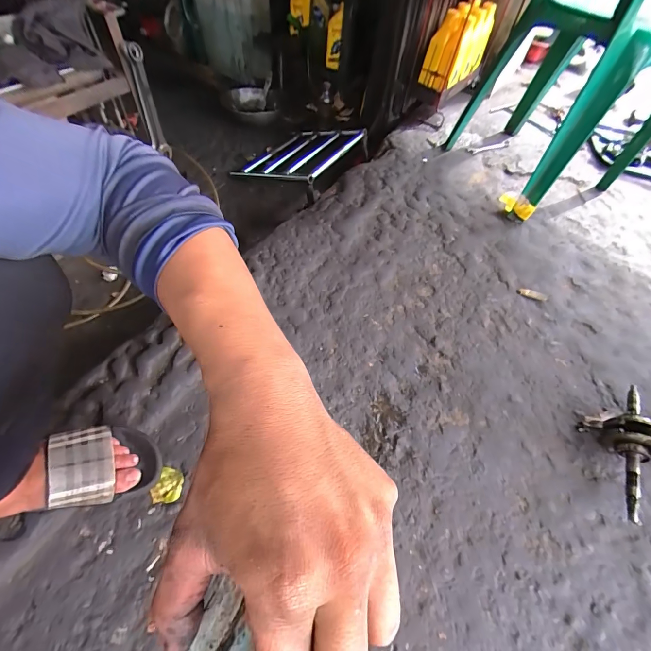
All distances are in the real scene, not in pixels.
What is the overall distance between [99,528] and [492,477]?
638 millimetres

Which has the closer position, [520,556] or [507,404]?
[520,556]

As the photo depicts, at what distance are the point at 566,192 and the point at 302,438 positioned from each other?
142.0 centimetres

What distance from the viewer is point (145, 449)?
1.747 feet

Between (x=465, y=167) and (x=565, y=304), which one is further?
(x=465, y=167)

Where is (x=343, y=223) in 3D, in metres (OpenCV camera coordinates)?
(0.049, -0.276, 0.913)

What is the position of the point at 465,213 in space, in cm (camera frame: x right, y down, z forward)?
(42.8, -34.4, 102.8)

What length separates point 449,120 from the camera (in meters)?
1.315

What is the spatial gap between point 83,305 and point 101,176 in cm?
79.3

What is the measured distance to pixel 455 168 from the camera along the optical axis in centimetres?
115.0

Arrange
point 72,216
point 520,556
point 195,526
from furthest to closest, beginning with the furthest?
point 520,556 > point 72,216 > point 195,526

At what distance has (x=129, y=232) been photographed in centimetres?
22.0

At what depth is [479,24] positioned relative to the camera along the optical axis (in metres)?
1.178

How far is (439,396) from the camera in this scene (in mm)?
681

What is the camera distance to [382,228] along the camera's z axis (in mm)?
928

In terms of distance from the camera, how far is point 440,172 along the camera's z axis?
1123 millimetres

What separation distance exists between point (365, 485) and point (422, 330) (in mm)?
660

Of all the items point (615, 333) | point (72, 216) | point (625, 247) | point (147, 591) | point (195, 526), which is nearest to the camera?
point (195, 526)

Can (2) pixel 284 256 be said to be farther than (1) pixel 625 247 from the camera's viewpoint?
No

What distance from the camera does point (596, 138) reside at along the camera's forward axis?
4.453 feet

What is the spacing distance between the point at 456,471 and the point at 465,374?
0.204 meters

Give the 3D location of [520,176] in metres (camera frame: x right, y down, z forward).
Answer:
(0.688, -0.527, 1.184)

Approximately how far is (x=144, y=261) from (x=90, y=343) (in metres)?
0.787
